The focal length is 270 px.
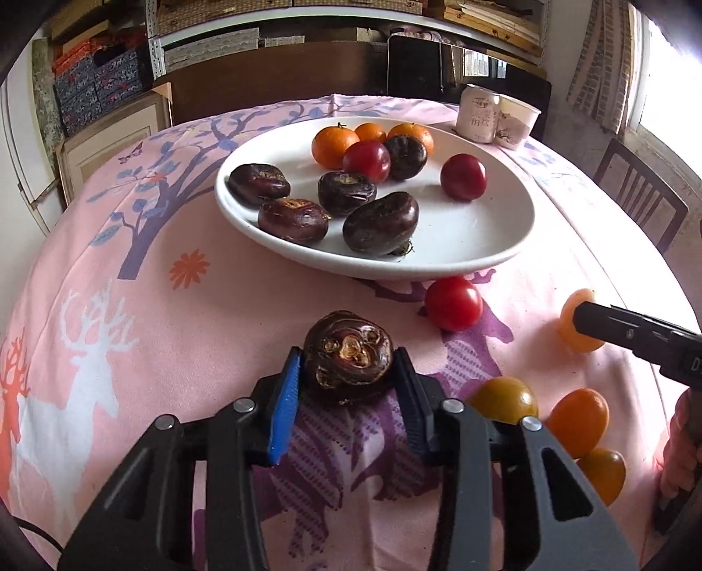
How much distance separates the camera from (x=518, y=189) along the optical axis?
0.188 m

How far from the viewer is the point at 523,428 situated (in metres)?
0.062

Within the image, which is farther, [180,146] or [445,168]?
[180,146]

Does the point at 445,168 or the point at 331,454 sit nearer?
the point at 331,454

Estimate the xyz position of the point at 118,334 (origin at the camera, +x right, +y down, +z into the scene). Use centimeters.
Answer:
(-15.0, 2.9, 12.7)

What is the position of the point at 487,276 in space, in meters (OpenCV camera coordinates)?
(0.094, -0.008, 0.164)

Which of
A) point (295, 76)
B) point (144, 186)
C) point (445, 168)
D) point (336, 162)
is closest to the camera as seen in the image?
point (445, 168)

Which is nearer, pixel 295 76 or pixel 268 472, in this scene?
pixel 268 472

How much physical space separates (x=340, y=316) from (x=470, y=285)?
0.069 metres

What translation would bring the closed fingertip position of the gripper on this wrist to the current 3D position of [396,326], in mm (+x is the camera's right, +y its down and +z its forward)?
(26, -15, 11)

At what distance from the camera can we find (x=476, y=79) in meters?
1.624

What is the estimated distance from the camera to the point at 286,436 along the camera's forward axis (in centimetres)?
7.9

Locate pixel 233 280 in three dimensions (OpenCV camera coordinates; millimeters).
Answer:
(-71, -5, 157)

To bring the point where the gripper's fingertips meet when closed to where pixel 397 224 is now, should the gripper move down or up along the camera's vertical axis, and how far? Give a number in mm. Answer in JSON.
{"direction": "up", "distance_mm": 68}

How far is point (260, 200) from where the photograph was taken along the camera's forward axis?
174 mm

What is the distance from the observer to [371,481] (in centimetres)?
9.3

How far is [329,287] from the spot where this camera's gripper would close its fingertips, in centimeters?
4.5

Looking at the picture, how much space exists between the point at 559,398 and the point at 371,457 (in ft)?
0.372

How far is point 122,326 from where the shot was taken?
131 mm

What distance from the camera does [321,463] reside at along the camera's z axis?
9.8 centimetres

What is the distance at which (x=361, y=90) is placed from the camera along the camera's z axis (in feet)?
2.925

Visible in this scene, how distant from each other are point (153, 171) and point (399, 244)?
34.5cm

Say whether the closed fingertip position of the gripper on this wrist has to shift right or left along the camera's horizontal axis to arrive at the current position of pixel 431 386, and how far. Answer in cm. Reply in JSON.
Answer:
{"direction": "right", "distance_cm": 3.1}

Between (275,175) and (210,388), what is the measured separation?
15.4 centimetres

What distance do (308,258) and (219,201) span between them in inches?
3.12

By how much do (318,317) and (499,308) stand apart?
4.37 inches

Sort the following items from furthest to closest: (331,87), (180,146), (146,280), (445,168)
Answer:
(331,87) > (180,146) > (445,168) > (146,280)
